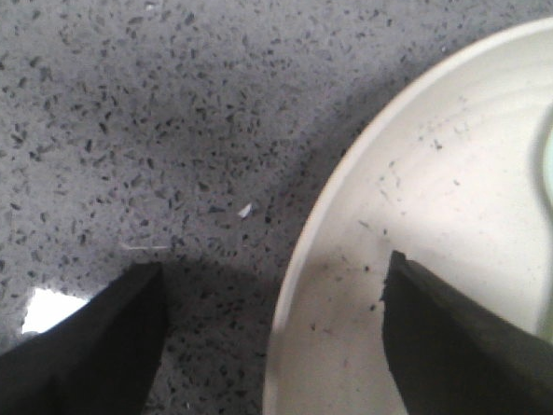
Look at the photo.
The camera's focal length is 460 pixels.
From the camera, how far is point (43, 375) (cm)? 6.7 centimetres.
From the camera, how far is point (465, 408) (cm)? 8.1 centimetres.
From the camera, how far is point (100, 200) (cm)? 12.7 centimetres.
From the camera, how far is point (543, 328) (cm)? 14.2 centimetres.
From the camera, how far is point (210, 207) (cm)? 13.1 centimetres.
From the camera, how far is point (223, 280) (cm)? 13.0 centimetres.
